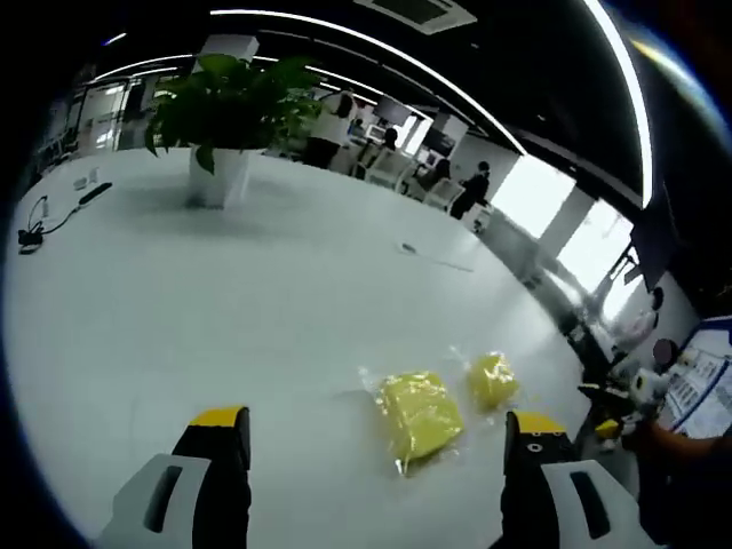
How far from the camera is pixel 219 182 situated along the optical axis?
1.101 feet

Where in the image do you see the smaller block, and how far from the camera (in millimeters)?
(492,380), 301 millimeters

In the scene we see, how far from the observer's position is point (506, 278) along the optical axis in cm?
88.3

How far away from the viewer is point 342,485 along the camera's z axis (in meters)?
0.16

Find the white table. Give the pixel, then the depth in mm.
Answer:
[230, 296], 256 mm

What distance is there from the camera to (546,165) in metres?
3.79

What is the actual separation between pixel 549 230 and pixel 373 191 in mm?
4685

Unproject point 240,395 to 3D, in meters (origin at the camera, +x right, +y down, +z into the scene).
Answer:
(-0.127, 0.088, 0.184)

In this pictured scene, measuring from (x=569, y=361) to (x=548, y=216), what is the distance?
4747 mm

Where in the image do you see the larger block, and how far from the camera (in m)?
(420, 414), 0.211 m

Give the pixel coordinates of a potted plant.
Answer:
[230, 108]

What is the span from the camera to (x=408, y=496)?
174mm

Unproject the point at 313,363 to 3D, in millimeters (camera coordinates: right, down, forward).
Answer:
(-70, 69, 250)

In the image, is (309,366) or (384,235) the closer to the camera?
(309,366)

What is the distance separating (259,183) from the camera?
1.751 feet

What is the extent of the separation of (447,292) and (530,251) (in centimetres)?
137.7

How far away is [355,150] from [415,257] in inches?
108.26

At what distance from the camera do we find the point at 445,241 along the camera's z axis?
813mm

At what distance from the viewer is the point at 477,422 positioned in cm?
28.1

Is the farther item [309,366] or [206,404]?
[309,366]

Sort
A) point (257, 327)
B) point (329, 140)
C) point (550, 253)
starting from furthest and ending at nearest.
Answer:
point (550, 253)
point (329, 140)
point (257, 327)
